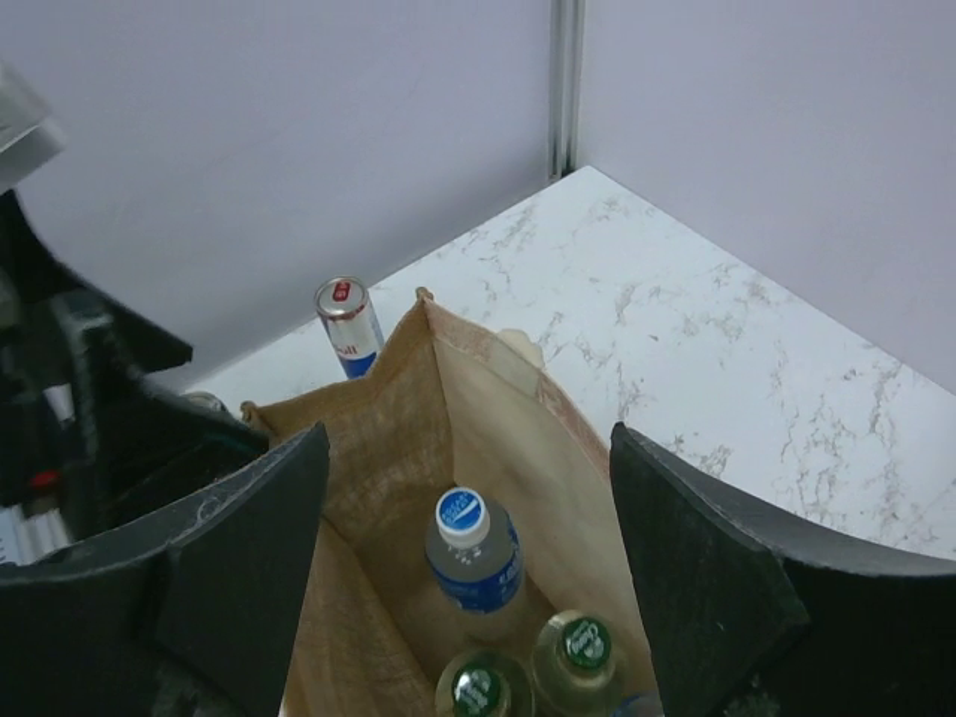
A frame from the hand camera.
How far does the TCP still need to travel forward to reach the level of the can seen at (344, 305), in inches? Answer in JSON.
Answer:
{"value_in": 12.5}
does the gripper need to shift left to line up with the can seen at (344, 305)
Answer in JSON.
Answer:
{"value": true}
